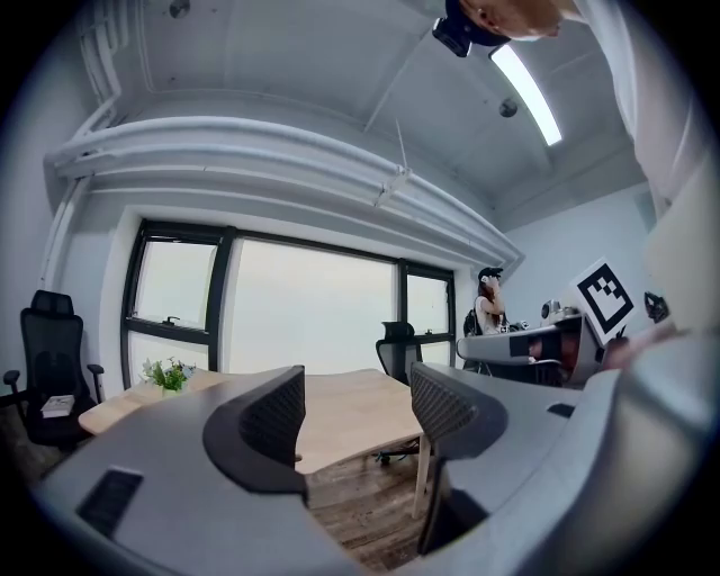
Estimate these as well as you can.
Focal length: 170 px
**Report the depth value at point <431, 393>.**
about 70 millimetres

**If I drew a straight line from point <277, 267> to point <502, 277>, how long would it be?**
about 3343 millimetres

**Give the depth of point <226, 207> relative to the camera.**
about 941 millimetres

